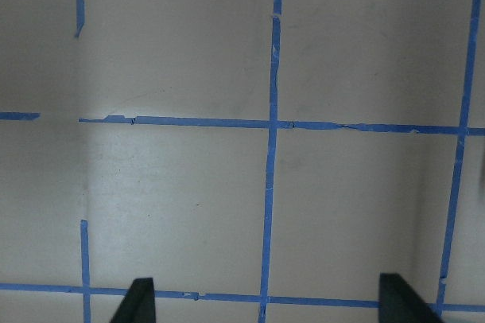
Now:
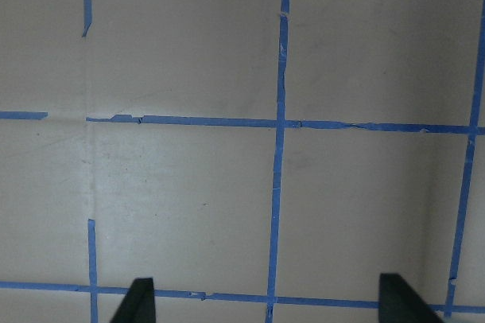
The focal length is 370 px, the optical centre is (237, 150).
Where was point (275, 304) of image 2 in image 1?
[268, 304]
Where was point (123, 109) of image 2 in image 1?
[116, 110]
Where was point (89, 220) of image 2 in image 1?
[81, 221]
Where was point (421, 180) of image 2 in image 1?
[412, 180]
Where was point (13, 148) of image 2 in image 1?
[5, 149]
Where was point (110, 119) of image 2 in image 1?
[102, 120]
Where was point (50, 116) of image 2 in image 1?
[42, 117]
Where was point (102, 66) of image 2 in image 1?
[95, 67]
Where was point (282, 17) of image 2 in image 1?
[275, 19]
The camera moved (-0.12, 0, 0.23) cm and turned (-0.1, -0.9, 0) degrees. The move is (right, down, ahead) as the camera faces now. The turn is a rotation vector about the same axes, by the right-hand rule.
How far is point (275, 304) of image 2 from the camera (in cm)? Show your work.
In image 1: (268, 304)
Lens distortion: small
Without the rotation = (268, 304) rotated by (0.1, 0.9, 0) degrees = (274, 303)
Parallax in x = 274 − 275 = -1 px, too small to triangulate
Estimated depth ≈ 50.3 cm
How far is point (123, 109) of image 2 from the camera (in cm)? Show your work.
In image 1: (116, 110)
Lens distortion: small
Without the rotation = (116, 110) rotated by (0.1, 0.9, 0) degrees = (122, 110)
Parallax in x = 122 − 123 = -1 px, too small to triangulate
Estimated depth ≈ 47.4 cm
